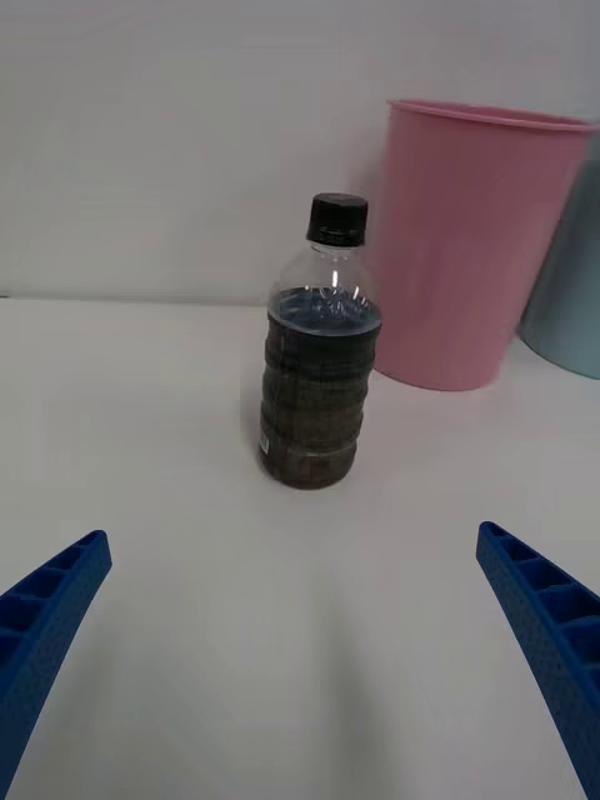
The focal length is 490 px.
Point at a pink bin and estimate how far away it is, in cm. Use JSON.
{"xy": [468, 245], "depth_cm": 38.2}
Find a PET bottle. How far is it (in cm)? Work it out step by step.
Pixel: (318, 361)
Edges: (312, 488), (331, 193)
Span in the image = sqrt((331 - 312)^2 + (488 - 193)^2) = 296 px
Actual span ≈ 18.3 cm
Distance from the camera = focal length * actual span / span in the image = 490 * 18.3 / 296 = 30.3 cm
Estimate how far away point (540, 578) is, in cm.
12.8
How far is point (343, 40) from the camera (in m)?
0.442
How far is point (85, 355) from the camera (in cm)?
45.7
